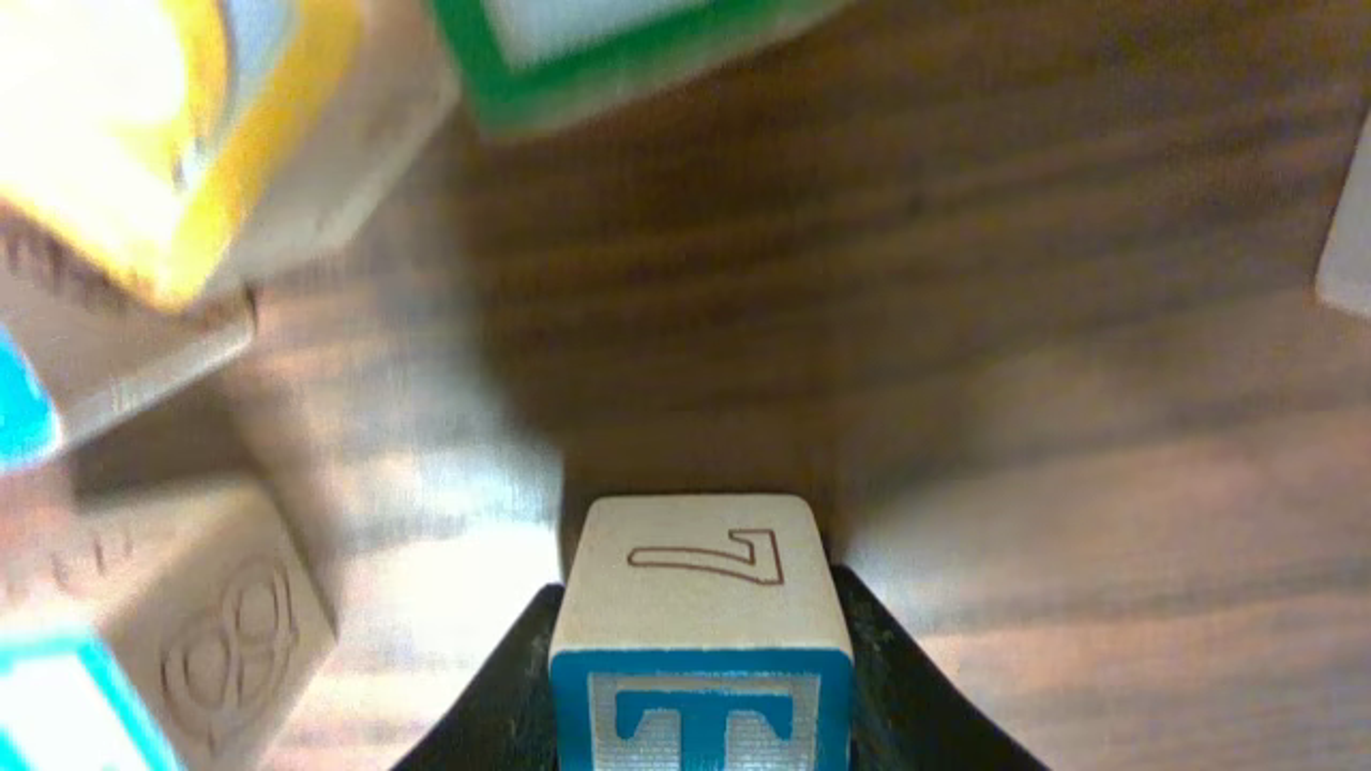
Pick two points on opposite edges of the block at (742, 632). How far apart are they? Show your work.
Physical size: about 3.0 cm
Endpoints: (555, 632), (845, 632)
Apparent size = 845 - 555 = 290 px
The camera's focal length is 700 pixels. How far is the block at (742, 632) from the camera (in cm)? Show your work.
Distance from the camera = focal length * physical size / apparent size = 700 * 3.0 / 290 = 7.2 cm
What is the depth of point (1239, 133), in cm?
7.8
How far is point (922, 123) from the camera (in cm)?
7.8
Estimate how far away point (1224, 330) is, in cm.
8.7
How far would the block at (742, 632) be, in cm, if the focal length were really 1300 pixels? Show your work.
Distance from the camera = focal length * physical size / apparent size = 1300 * 3.0 / 290 = 13.4 cm
